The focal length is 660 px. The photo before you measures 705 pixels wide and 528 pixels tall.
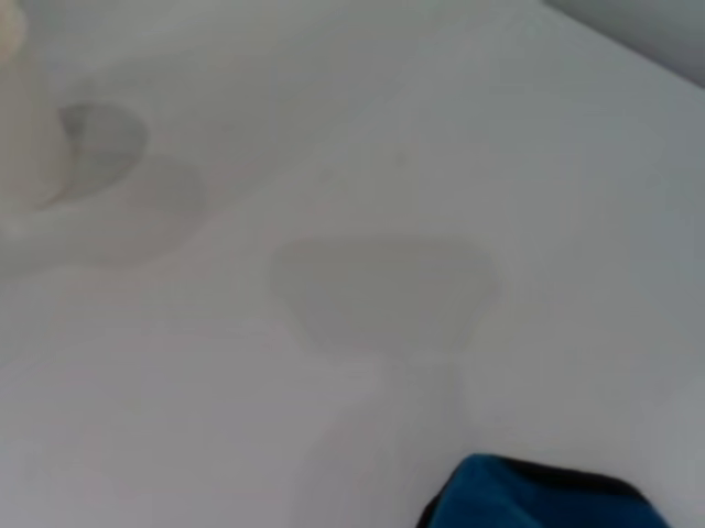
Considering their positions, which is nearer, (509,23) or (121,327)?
(121,327)

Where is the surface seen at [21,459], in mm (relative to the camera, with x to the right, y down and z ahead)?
(-133, 77, 266)

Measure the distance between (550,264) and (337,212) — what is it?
104mm

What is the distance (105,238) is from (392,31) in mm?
212

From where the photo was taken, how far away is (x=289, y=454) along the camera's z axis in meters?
0.260

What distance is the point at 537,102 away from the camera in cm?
36.7

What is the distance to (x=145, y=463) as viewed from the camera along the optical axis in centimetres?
26.2

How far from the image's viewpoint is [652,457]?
25.3 cm

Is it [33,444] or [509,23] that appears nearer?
[33,444]

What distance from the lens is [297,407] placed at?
10.70 inches

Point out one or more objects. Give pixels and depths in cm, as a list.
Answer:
- rag (530, 501): 24.5 cm
- cup (22, 121): 30.8 cm

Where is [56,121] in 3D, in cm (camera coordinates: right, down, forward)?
(-15.2, -7.2, 33.7)

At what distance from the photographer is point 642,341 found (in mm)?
281

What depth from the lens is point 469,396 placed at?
0.270 metres

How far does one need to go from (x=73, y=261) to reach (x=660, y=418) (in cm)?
26.8

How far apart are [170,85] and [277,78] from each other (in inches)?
2.47

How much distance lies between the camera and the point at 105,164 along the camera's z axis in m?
0.358
